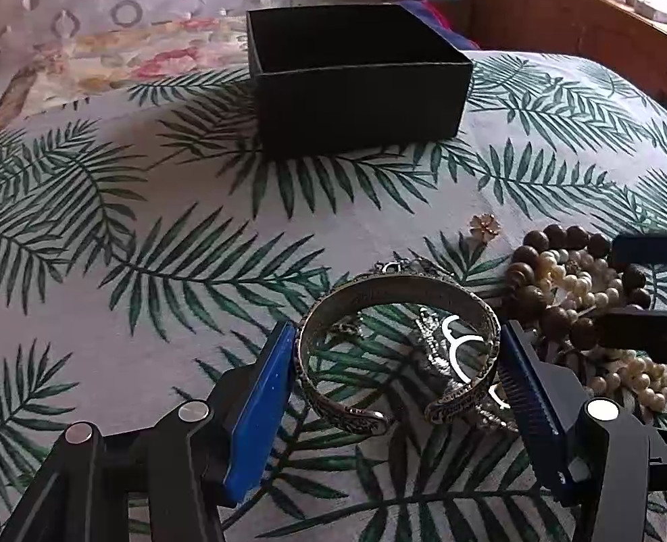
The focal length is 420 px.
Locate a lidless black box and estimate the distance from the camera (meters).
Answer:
[359, 90], 0.213 meters

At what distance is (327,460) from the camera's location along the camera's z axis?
137mm

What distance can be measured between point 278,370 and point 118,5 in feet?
7.018

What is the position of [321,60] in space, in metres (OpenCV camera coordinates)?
(-0.014, -0.166, 0.302)

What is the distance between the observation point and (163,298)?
17.8 centimetres

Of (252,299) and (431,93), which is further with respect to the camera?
(431,93)

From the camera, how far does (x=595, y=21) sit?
1.050 meters

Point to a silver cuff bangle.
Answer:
[397,347]

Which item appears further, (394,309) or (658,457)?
(394,309)

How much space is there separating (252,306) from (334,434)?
65 millimetres

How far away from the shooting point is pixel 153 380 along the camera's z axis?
154mm

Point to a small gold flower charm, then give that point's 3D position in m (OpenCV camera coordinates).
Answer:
(479, 225), at (0.073, -0.022, 0.198)

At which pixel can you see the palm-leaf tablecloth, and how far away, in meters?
(130,306), 0.175 meters

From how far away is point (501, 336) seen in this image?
0.112 meters

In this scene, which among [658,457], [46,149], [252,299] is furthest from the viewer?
[46,149]

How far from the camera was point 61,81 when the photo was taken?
873 millimetres

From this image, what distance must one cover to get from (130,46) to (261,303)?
1.270m

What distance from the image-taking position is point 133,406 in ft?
0.478

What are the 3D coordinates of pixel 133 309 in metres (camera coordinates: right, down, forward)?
(-0.092, 0.019, 0.174)

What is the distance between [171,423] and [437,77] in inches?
8.65

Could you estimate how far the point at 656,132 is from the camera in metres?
0.294
